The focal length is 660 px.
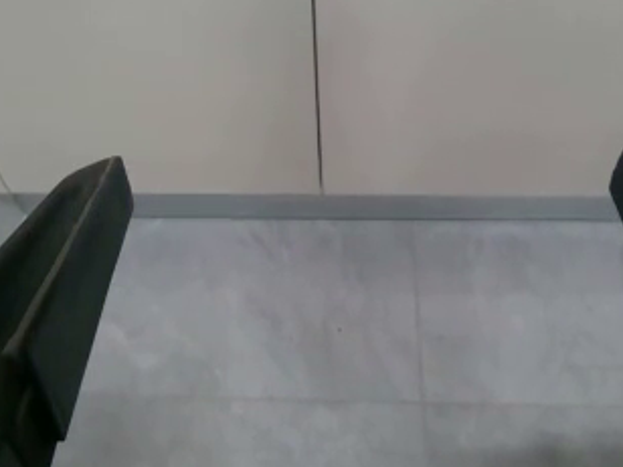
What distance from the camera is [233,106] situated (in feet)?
2.604

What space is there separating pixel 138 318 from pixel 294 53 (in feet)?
1.510

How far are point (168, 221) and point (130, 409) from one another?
0.320 m

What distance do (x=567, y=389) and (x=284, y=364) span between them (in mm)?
371

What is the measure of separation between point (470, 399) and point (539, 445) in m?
0.098

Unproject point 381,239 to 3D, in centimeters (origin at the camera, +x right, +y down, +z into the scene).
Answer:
(10.9, 0.9, 103.1)

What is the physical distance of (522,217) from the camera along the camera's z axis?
1.026m

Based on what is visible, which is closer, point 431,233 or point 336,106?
point 336,106

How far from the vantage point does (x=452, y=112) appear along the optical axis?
78.3 centimetres

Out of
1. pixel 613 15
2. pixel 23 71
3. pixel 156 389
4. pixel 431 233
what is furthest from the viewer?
pixel 431 233

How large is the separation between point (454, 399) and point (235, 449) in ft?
0.931

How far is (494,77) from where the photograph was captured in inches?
29.04

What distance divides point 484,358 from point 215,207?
469 millimetres

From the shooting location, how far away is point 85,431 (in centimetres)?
85.9

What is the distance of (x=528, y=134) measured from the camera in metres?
0.808

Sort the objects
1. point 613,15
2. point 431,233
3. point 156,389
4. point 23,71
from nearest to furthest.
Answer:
point 613,15
point 23,71
point 156,389
point 431,233

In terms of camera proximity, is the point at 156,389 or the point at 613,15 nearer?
the point at 613,15

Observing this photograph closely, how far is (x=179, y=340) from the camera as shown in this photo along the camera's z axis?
93.6 cm

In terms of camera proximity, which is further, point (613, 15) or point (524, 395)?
point (524, 395)

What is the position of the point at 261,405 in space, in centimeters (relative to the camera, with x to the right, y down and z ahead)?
(-6.3, 22.2, 87.1)

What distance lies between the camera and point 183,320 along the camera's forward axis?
3.142ft

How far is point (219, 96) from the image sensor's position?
2.559 ft

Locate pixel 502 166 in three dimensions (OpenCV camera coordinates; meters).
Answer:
(0.250, -0.087, 0.855)
